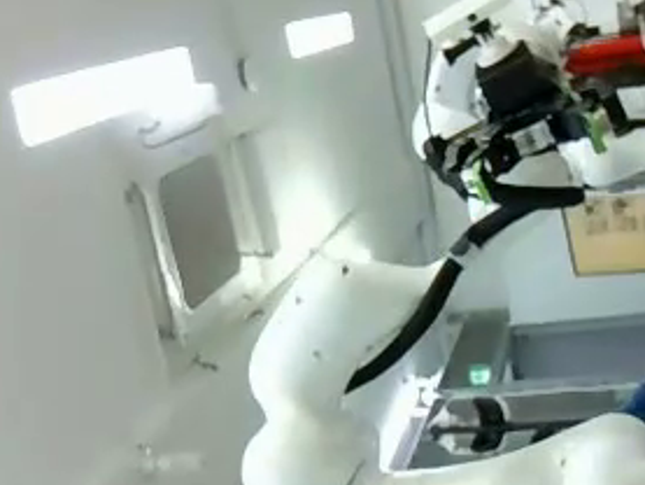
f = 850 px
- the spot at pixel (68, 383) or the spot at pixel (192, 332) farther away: spot at pixel (192, 332)
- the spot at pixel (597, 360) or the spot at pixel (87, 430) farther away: spot at pixel (597, 360)
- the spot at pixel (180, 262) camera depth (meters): 3.00
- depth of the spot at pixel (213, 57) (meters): 3.39
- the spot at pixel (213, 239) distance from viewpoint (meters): 3.24
